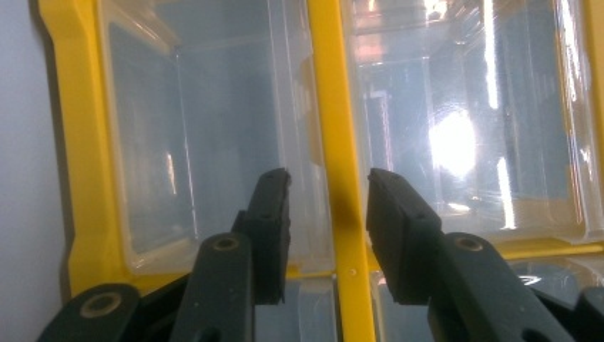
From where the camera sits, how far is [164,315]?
0.211ft

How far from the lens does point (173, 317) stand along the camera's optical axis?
6.4cm

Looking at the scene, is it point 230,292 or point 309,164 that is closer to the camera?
point 230,292

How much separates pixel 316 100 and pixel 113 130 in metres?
0.084

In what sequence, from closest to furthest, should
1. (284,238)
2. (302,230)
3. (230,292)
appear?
(230,292), (284,238), (302,230)

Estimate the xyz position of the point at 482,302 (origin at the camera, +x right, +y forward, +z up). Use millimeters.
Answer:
(30, 51, -22)

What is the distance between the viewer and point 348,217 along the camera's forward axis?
11.3cm

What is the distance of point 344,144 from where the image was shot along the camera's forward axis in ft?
0.371

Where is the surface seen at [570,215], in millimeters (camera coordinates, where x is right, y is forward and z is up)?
(98, 112, -16)

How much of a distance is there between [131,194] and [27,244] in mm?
37

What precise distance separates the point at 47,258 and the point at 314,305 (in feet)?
0.343

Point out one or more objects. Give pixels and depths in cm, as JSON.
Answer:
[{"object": "divider bar", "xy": [335, 163], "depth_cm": 11.3}]

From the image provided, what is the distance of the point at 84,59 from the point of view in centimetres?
11.9

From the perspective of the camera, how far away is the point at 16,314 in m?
0.107

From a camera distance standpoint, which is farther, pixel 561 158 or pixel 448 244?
pixel 561 158

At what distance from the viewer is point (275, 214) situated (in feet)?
0.247

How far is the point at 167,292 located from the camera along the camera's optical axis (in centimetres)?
6.5

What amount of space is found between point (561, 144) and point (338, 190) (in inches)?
3.33
